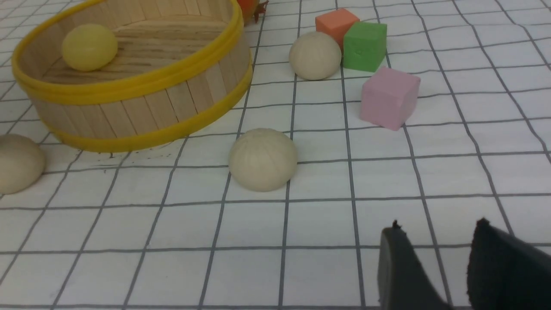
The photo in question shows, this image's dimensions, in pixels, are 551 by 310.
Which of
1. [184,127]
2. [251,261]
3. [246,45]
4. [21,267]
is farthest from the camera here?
[246,45]

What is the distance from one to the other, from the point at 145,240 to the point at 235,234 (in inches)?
2.63

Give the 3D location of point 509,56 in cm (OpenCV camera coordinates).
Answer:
(21.9, -10.2, 38.0)

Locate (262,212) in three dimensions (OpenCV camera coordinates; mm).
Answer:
(-15, 36, 276)

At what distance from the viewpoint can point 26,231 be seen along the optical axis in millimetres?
312

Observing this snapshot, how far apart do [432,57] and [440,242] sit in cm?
23.1

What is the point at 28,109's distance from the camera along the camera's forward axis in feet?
1.47

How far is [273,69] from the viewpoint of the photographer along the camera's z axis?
0.42 meters

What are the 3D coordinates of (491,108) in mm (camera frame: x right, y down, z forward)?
(173, -44, 327)

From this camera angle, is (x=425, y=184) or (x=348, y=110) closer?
(x=425, y=184)

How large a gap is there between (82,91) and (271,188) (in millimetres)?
170

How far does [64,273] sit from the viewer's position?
0.893 feet

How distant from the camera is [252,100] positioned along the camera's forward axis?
0.39 metres

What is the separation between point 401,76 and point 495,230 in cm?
23.5

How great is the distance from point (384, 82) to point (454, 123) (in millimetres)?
66

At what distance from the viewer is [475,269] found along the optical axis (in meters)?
0.11

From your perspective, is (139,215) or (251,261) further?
(139,215)

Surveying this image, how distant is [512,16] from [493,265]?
0.44 metres

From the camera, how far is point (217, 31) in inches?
17.12

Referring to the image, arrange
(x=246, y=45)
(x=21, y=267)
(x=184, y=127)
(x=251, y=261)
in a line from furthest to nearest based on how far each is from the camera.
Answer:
1. (x=246, y=45)
2. (x=184, y=127)
3. (x=21, y=267)
4. (x=251, y=261)

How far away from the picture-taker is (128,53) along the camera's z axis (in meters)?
0.43

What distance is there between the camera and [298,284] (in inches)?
9.18

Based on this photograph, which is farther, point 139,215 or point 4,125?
point 4,125
